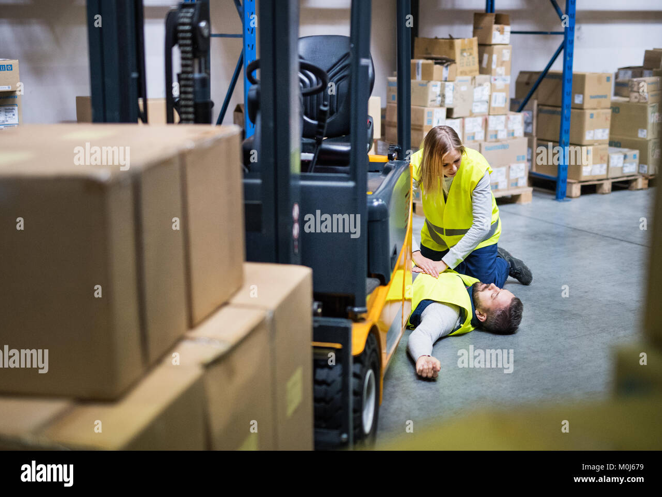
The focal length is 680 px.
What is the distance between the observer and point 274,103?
241 centimetres

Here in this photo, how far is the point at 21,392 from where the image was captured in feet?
4.65

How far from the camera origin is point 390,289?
3398mm

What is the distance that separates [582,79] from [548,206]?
170 centimetres

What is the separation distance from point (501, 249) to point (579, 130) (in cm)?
399

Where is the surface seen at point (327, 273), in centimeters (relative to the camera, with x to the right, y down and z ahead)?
(-2, 10, 284)

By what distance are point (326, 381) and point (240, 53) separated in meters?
6.80

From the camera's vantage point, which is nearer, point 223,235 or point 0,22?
point 223,235

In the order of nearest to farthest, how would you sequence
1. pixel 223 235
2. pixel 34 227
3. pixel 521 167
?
pixel 34 227
pixel 223 235
pixel 521 167

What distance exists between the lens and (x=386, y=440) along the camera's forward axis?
10.6ft

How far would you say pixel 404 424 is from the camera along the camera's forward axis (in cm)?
342

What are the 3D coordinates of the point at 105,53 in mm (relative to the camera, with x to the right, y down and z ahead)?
(-816, -704, 2447)

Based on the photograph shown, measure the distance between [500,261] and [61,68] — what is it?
5309 millimetres

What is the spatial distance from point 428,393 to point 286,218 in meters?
1.72

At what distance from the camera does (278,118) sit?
7.94 feet

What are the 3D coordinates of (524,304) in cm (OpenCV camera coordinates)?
(148, 43, 516)

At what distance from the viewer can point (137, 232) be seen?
136 centimetres

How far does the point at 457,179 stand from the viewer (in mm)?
4721

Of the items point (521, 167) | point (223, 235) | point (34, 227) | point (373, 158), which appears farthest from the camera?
point (521, 167)

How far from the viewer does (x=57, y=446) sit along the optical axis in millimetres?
1218

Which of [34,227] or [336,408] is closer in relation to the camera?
[34,227]

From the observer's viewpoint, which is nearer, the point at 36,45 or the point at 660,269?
the point at 660,269

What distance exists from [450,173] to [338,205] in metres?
2.07
